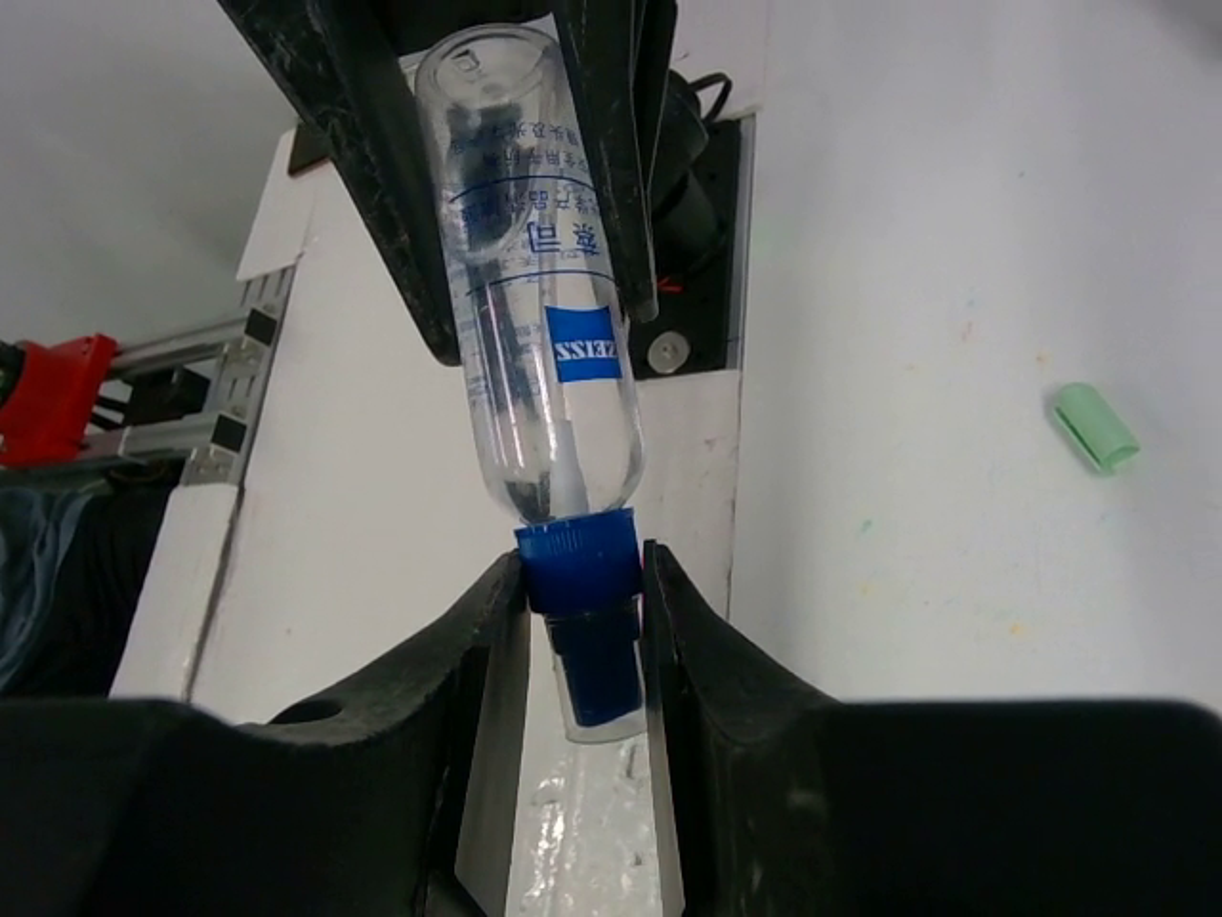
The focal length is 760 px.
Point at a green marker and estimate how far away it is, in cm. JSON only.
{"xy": [1089, 419], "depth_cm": 34.5}
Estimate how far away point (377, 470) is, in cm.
60.8
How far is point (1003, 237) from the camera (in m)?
0.413
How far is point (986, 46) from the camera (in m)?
0.459
